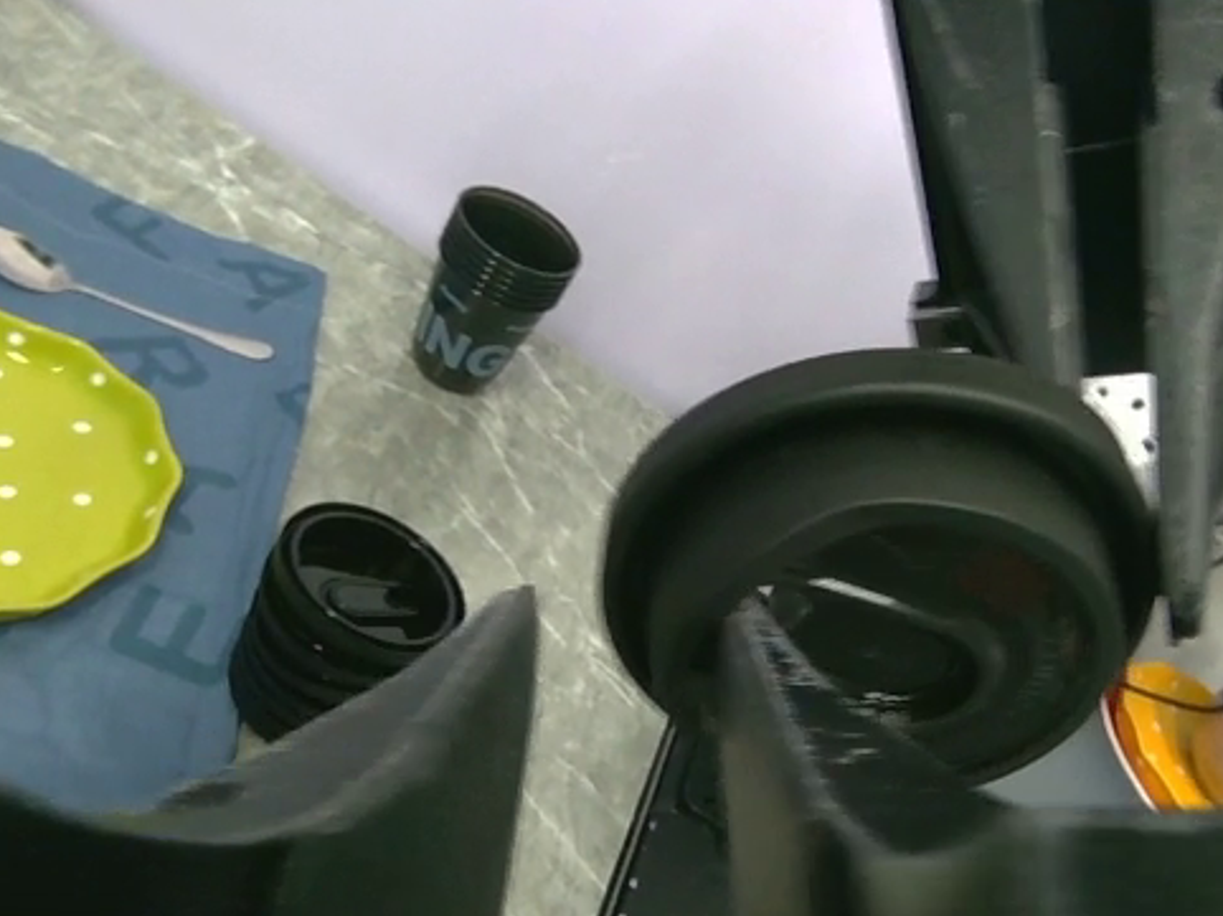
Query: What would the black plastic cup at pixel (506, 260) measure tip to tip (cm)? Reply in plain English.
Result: The longest visible dimension of the black plastic cup at pixel (506, 260) is 14.1cm.
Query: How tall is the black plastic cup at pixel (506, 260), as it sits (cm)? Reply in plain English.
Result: As it sits, the black plastic cup at pixel (506, 260) is 12.2cm tall.
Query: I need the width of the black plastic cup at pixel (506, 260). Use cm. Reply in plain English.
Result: From the image, the width of the black plastic cup at pixel (506, 260) is estimated at 7.3cm.
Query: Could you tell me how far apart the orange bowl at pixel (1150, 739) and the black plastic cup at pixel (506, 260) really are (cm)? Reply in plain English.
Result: The 3D distance between the orange bowl at pixel (1150, 739) and the black plastic cup at pixel (506, 260) comes to 63.3cm.
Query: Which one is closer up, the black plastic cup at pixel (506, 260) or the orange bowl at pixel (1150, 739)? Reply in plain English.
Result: Between the black plastic cup at pixel (506, 260) and the orange bowl at pixel (1150, 739), the one that comes first in depth is the black plastic cup.
